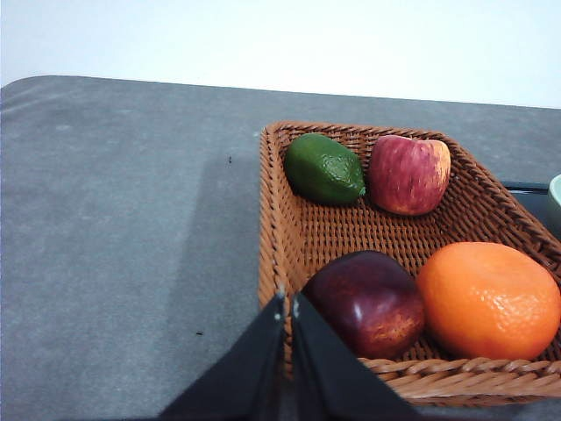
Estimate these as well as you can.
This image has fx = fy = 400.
[INFO] the green fruit located at column 324, row 170 size along longest axis (millimeters): 81
[INFO] measured depth of the apple located at column 409, row 168 (millimeters): 332
[INFO] the green fruit located at column 324, row 170 - width (millimeters): 57
[INFO] grip width for the apple located at column 409, row 168 (millimeters): 67
[INFO] which farther the orange fruit located at column 492, row 302 or the green fruit located at column 324, row 170: green fruit
